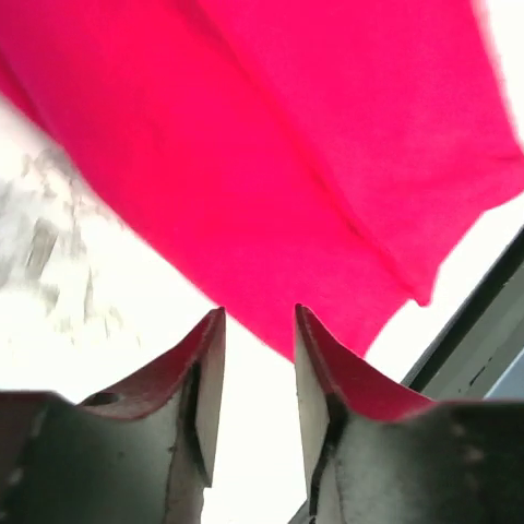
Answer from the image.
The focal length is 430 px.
Q: how much distance between gripper fingers and the red cloth at <301, 150>
A: 3.8 in
